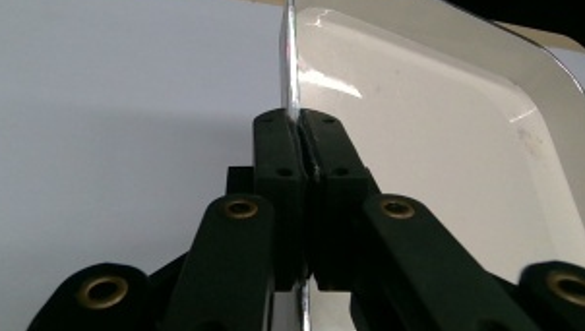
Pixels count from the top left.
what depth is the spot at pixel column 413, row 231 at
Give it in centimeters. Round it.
7 centimeters.
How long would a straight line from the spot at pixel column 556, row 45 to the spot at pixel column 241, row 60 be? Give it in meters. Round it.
0.52 meters.
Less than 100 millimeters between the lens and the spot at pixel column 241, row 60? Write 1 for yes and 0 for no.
0
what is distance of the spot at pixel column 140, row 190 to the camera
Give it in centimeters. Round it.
20 centimeters.
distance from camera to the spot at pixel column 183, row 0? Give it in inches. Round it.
13 inches.
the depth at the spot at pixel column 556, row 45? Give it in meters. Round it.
0.61 meters.
